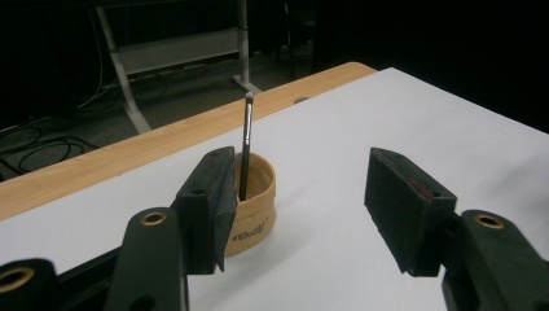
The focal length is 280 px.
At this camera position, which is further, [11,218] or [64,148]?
[64,148]

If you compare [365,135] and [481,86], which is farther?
[481,86]

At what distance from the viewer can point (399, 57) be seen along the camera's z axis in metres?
0.981

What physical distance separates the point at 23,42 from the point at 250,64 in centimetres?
140.2

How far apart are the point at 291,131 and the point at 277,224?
17.9 centimetres

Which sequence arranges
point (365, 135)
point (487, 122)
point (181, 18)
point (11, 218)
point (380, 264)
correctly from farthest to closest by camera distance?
point (181, 18), point (487, 122), point (365, 135), point (11, 218), point (380, 264)

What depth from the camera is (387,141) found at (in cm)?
44.2

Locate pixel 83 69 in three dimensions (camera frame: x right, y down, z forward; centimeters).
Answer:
(-103.8, -47.0, 151.2)

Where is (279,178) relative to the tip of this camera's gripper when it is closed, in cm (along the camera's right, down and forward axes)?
(-0.4, 2.2, 25.9)

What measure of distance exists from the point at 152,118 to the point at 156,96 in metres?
0.252

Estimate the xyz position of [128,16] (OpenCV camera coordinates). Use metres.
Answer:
(-0.730, -0.698, 1.393)

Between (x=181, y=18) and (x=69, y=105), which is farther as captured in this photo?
(x=181, y=18)

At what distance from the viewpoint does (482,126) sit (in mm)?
482

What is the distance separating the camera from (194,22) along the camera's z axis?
1607mm

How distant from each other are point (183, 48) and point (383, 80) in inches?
53.38

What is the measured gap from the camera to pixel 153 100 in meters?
1.778

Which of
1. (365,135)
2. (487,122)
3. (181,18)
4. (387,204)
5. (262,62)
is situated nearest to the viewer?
(387,204)

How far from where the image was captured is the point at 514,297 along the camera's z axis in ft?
0.153

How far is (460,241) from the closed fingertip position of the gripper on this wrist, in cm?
6.0

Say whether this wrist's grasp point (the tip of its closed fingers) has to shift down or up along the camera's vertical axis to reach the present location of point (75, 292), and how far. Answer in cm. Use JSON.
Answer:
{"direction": "down", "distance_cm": 2.2}

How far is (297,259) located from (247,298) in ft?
0.202

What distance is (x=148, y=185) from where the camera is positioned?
0.352 metres

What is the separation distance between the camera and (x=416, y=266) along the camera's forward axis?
0.246ft

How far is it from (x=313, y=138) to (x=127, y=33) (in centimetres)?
142.2

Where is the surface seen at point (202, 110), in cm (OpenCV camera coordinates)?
(-44.0, -27.5, 171.2)

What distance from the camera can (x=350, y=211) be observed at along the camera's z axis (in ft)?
1.103

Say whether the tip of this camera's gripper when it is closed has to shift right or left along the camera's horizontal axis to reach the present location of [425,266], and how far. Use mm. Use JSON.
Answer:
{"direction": "right", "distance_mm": 31}
